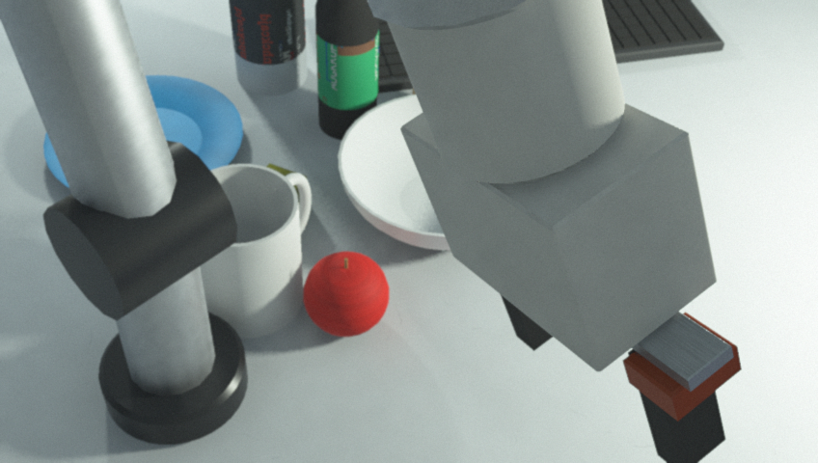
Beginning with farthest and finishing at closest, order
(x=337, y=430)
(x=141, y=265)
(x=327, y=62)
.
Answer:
1. (x=327, y=62)
2. (x=337, y=430)
3. (x=141, y=265)

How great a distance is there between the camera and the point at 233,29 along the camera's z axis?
3.282ft

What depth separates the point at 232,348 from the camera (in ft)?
2.513

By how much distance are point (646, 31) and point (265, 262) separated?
58.5 cm

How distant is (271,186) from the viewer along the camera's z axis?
2.644 ft

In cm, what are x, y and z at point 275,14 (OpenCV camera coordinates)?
(-13.2, -21.4, 96.8)

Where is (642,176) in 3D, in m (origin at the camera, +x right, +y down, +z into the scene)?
(0.065, -0.015, 0.272)

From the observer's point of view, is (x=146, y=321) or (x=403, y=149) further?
(x=403, y=149)

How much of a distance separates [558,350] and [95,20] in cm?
46.3

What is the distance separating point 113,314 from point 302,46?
0.465 meters

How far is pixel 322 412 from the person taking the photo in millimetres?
770

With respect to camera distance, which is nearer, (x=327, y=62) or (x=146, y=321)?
(x=146, y=321)

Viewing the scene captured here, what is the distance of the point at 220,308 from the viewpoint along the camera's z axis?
79.3cm

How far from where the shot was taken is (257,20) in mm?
971

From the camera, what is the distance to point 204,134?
984 millimetres

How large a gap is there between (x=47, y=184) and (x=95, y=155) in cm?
38.9

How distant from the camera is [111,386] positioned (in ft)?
2.419
